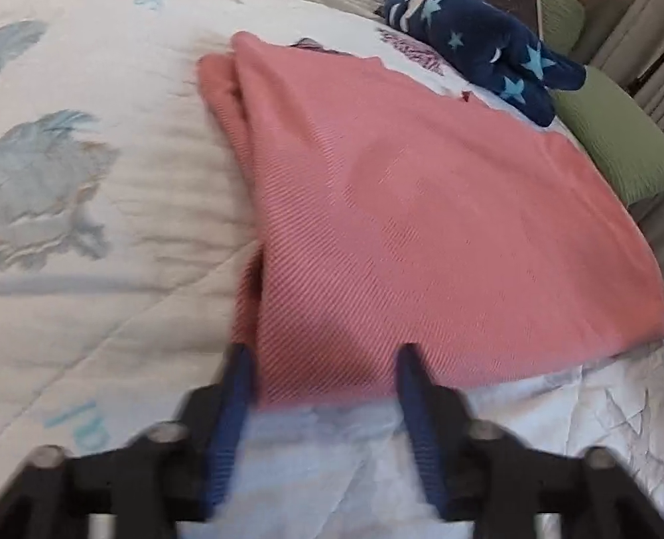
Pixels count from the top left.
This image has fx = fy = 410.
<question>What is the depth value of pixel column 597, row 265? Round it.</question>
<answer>26 cm</answer>
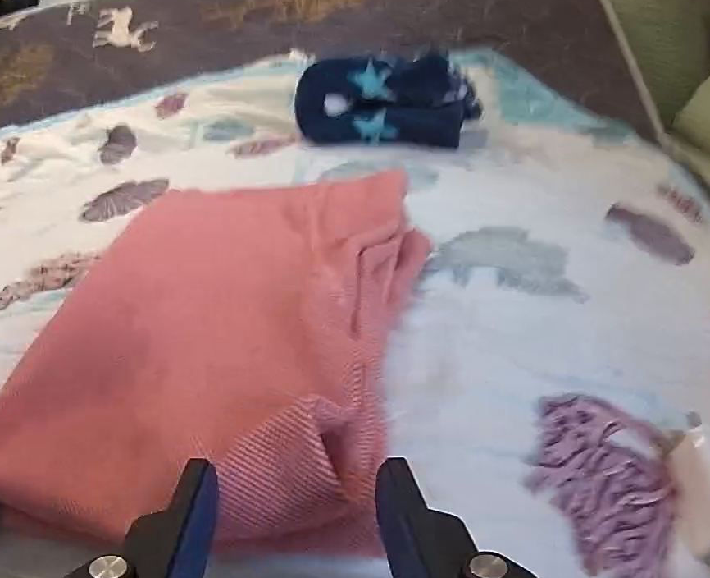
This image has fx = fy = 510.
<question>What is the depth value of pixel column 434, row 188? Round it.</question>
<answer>44 cm</answer>
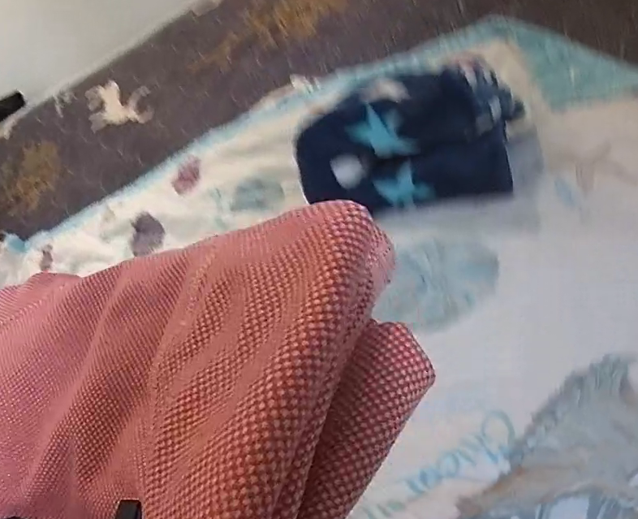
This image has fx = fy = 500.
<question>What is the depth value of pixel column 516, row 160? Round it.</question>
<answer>48 cm</answer>
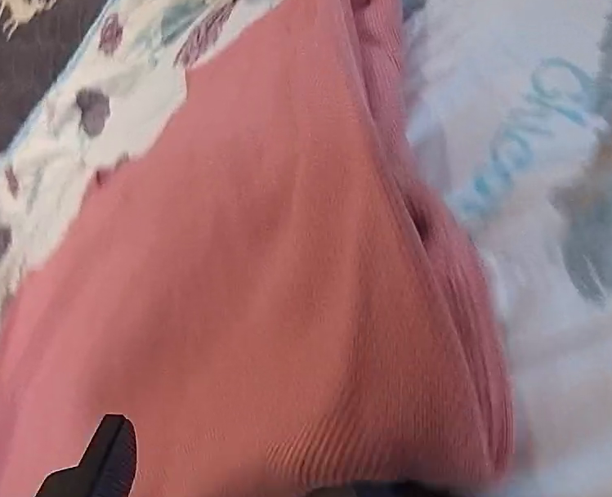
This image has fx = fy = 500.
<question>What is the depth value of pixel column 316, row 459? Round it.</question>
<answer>9 cm</answer>
